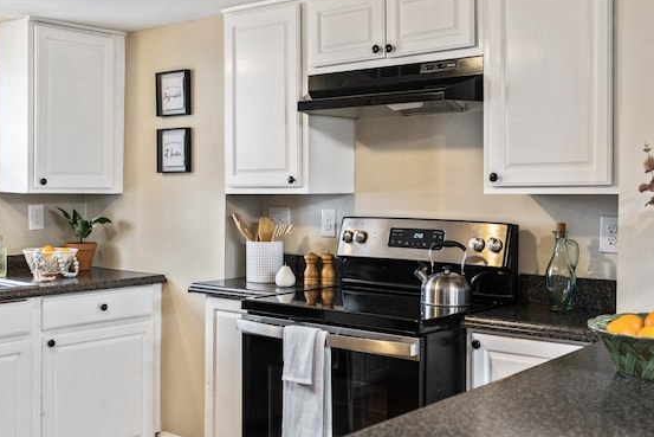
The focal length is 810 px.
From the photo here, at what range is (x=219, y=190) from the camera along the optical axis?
3608 millimetres

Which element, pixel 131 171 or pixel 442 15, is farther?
pixel 131 171

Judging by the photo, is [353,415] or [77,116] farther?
[77,116]

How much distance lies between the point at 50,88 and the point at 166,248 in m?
0.90

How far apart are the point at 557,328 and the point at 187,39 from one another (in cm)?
221

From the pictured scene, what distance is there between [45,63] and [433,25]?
72.4 inches

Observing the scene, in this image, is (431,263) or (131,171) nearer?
(431,263)

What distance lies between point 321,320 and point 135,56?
1871 mm

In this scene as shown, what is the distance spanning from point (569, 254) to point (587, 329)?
476mm

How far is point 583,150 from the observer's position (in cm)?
254

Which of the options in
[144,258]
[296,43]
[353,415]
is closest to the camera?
[353,415]

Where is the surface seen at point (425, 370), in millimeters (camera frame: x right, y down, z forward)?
(309, 476, 2533)

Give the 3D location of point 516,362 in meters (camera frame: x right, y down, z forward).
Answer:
(0.60, 0.45, 2.53)

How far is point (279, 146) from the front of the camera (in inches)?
131

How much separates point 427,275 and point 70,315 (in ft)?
4.95

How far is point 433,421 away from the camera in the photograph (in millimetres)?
1273

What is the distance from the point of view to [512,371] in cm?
254

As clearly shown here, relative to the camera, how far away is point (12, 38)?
3.68 meters

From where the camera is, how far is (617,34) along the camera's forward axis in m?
2.47

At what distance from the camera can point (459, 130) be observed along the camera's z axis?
3.14 meters

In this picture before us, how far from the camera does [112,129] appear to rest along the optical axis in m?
3.93

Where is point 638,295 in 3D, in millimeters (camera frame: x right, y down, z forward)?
(909, 225, 2348)

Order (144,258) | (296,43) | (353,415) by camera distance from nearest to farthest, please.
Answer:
1. (353,415)
2. (296,43)
3. (144,258)
